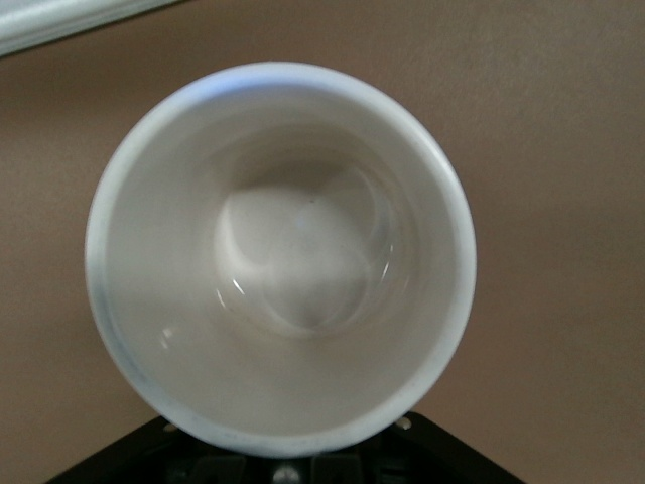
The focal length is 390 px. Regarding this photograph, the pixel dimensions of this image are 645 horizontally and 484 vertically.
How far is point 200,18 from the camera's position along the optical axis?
0.20m

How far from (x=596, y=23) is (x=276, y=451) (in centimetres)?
23.6

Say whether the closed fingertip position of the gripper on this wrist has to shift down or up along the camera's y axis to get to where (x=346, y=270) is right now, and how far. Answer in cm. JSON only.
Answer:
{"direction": "up", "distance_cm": 4.8}

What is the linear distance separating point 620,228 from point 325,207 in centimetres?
15.8

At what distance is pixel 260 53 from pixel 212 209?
9.9 centimetres

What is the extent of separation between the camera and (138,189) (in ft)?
0.33

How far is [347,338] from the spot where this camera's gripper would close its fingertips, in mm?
28

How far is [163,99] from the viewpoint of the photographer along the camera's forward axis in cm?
20.7

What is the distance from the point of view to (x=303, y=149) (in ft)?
0.49

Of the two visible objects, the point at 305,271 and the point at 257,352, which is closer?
the point at 257,352

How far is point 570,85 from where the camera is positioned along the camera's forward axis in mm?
195

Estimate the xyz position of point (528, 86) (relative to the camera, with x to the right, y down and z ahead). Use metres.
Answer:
(0.104, -0.080, 0.196)

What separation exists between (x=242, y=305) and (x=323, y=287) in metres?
0.04

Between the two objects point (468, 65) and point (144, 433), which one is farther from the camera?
point (468, 65)

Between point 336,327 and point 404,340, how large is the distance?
53 millimetres

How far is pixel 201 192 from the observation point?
137mm

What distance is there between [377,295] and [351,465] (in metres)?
0.09

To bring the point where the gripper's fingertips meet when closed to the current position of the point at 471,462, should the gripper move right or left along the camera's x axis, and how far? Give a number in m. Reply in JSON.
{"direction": "right", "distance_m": 0.047}

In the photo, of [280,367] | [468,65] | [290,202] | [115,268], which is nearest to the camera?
[115,268]

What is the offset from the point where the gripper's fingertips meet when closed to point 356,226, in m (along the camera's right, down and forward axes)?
(0.024, -0.067, 0.006)

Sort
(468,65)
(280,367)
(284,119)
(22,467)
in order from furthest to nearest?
(22,467)
(468,65)
(280,367)
(284,119)

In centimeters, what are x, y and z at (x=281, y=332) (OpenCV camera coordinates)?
(-1.9, 4.0, 17.4)

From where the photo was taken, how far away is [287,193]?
0.17 m

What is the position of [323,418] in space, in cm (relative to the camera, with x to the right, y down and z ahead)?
(0.0, 4.5, 10.0)

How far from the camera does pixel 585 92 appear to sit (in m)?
0.20

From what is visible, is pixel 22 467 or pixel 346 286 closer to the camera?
pixel 346 286

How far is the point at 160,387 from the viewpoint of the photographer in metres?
0.09
